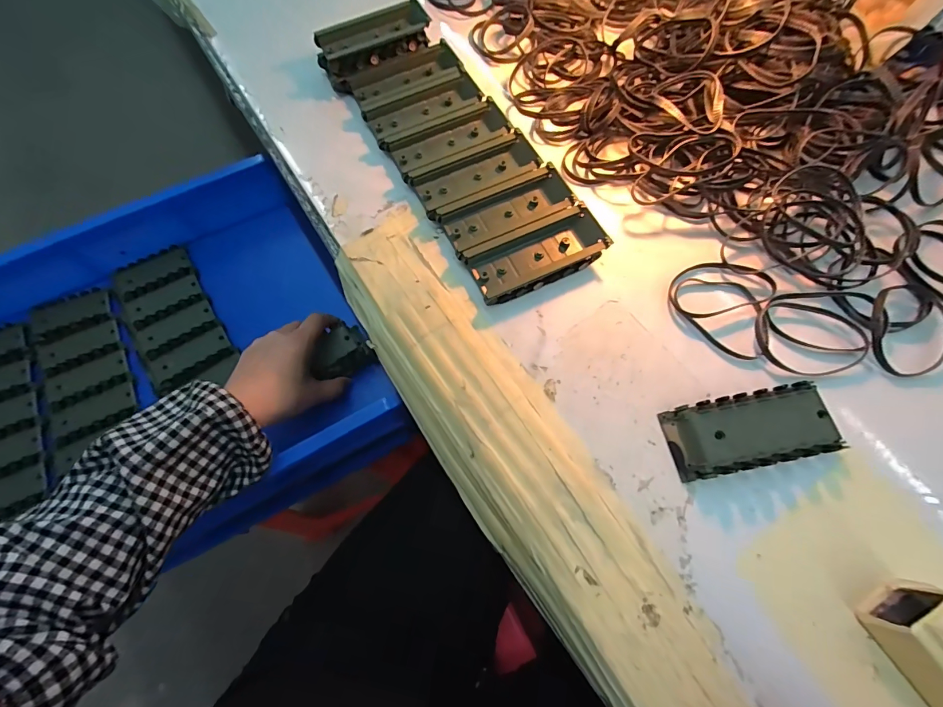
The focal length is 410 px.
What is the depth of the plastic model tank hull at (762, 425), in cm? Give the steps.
Edge pixels: (668, 448), (829, 412)
True span ~ 10.0 cm
Span in pixels = sqrt((829 - 668)**2 + (448 - 412)**2) = 165 px
Depth = focal length * true span / span in pixels = 410 * 10.0 / 165 = 24.8 cm
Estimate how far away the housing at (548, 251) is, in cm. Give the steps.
Edge pixels: (477, 286), (602, 229)
True span ~ 10.0 cm
Span in pixels = sqrt((602 - 477)**2 + (286 - 229)**2) = 137 px
Depth = focal length * true span / span in pixels = 410 * 10.0 / 137 = 29.9 cm
